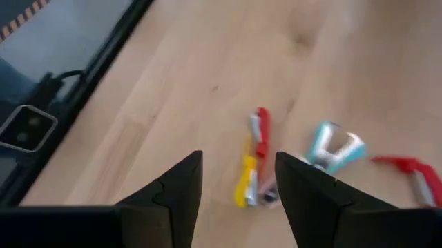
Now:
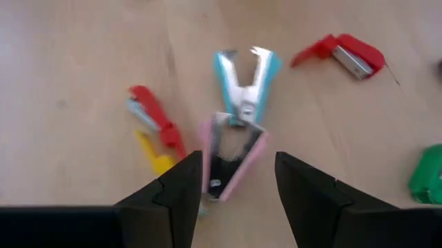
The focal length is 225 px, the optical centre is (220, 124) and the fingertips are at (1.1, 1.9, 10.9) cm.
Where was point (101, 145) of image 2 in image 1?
[222, 128]
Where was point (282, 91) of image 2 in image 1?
[352, 171]
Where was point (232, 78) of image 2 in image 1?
[323, 142]
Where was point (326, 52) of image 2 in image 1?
[406, 168]
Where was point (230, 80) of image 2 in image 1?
[321, 143]
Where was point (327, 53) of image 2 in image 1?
[406, 169]
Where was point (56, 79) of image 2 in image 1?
[219, 74]
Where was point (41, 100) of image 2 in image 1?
[204, 81]
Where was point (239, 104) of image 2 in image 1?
[316, 160]
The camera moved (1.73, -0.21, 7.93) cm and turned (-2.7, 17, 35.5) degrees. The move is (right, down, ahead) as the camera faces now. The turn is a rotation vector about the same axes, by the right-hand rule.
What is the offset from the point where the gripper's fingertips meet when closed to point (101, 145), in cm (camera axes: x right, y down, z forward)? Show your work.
Match in image 1: (222, 128)
Lens distortion: small
With the camera's turn undone = (222, 128) rotated by (2.7, -17, -35.5) degrees = (157, 137)
Parallax in x = 157 - 101 = 56 px
Pixels from centre = 157 - 220 = -63 px
Depth = (focal length · move right - pixels from centre · move ahead) / parallax = (225 · 1.73 - (-63) · 7.93) / 56 = (389.25 - (-499.59)) / 56 = 888.84 / 56 = 15.9 cm
Right of the camera = (x - centre x) · depth / focal length = (101 - 220) · 15.9 / 225 = -8.4 cm
Down from the camera = (y - centre y) · depth / focal length = (145 - 124) · 15.9 / 225 = 1.5 cm
Offset = (right, down, depth) - fingertips = (-8.4, 1.5, 15.9) - (1.1, 1.9, 10.9) = (-9.5, -0.4, 5.0) cm
If I closed now, would that point be between the fingertips? no
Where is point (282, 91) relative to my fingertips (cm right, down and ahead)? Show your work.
Match in image 1: (352, 171)
Lens distortion: small
With the camera's turn undone = (352, 171) rotated by (2.7, -17, -35.5) degrees = (276, 99)
Parallax in y = 99 - 91 = 8 px, too small to triangulate
Estimated depth ≈ 17.0 cm
Right of the camera = (x - centre x) · depth / focal length = (282 - 220) · 17.0 / 225 = 4.7 cm
Down from the camera = (y - centre y) · depth / focal length = (91 - 124) · 17.0 / 225 = -2.5 cm
Offset = (right, down, depth) - fingertips = (4.7, -2.5, 17.0) - (1.1, 1.9, 10.9) = (3.6, -4.4, 6.1) cm
If I closed now, would that point be between the fingertips? no
